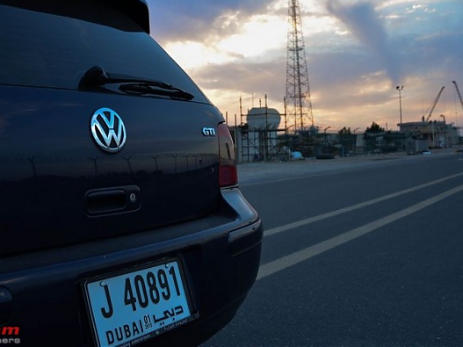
From the lens, the rear tail light at (227,157) is about 2.0 meters away.
Edge to edge, the vw logo badge at (108,130) spans 0.1 meters.
